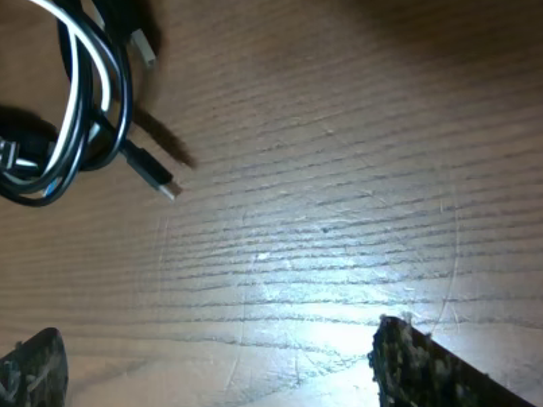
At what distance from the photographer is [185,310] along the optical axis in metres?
0.212

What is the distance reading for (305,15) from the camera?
0.162 meters

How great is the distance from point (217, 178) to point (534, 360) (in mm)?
143

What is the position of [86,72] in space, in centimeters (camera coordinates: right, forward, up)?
(-7.4, 16.8, 5.3)

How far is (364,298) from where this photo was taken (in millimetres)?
190

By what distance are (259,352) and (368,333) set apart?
5.2 centimetres

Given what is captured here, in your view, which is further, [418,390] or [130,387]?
[130,387]

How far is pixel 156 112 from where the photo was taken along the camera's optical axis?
185mm

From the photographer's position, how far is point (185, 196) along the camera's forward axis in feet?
0.635

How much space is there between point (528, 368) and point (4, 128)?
0.826ft

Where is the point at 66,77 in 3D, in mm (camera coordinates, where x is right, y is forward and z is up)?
(-93, 189, 58)

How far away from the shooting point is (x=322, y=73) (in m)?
0.167

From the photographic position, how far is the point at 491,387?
6.9 cm

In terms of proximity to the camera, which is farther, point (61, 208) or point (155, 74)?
point (61, 208)

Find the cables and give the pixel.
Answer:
(69, 128)

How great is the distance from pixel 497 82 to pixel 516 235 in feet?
0.179

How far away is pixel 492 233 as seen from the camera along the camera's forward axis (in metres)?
0.171

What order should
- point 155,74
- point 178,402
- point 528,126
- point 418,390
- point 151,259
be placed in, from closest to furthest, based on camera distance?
point 418,390
point 528,126
point 155,74
point 151,259
point 178,402
